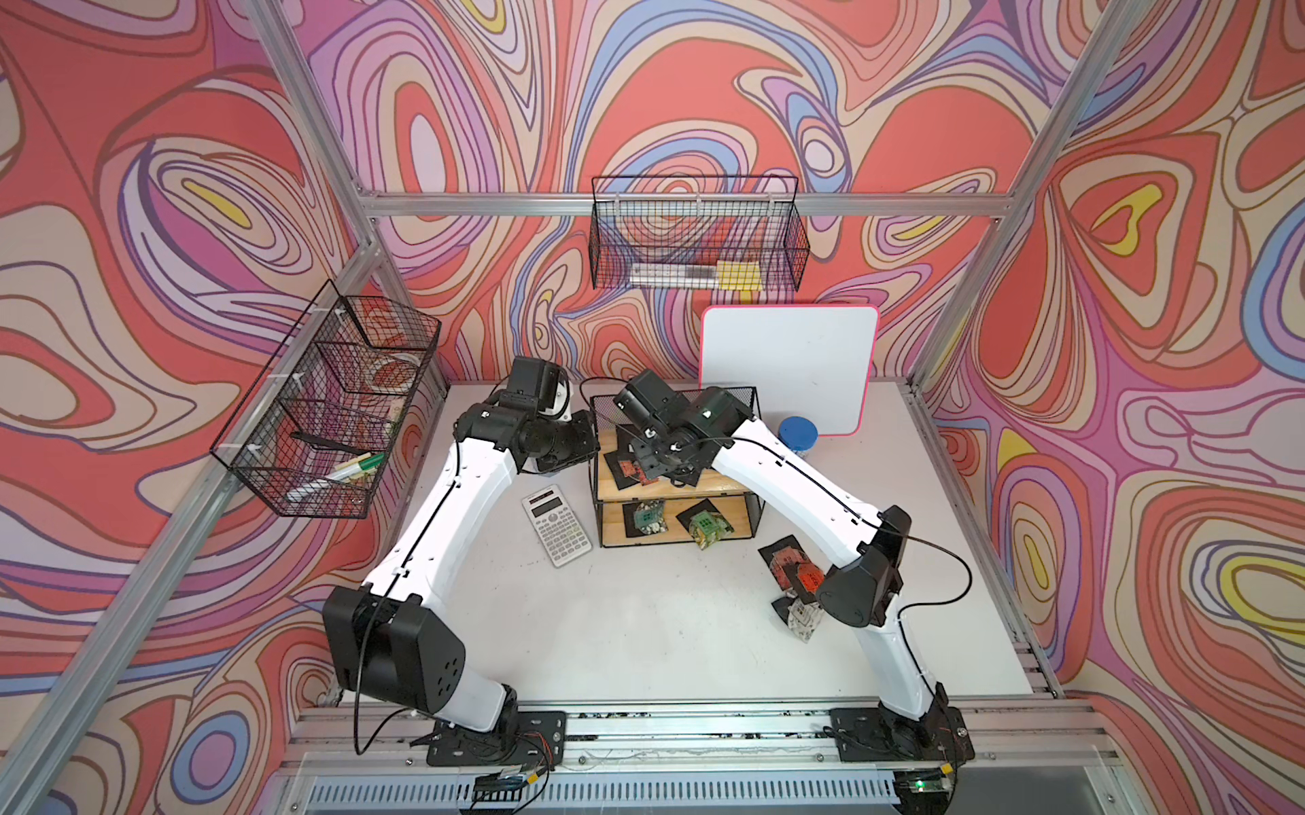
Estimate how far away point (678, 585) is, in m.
0.91
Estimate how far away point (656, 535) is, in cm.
94.5
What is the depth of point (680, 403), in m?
0.61
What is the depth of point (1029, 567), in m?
0.90
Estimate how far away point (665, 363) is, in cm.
123.3
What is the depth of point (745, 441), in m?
0.52
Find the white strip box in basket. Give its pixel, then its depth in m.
(644, 277), 0.836 m
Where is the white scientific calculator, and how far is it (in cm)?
(554, 521), 97.1 cm
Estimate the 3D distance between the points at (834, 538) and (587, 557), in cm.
54.8
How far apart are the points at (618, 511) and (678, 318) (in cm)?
45.6
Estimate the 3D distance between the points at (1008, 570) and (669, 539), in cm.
66.0
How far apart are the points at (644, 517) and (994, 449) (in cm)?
70.9
